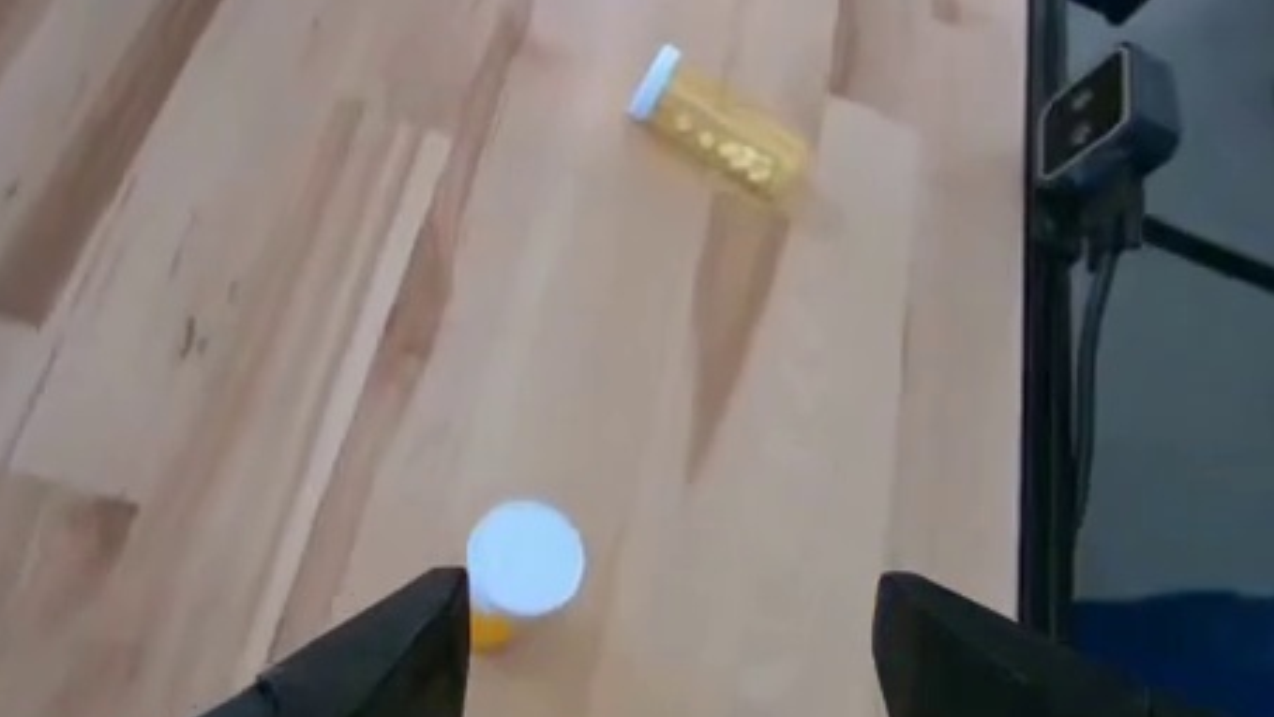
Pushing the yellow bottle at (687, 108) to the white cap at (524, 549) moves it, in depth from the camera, closer
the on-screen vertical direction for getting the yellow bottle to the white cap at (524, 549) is down
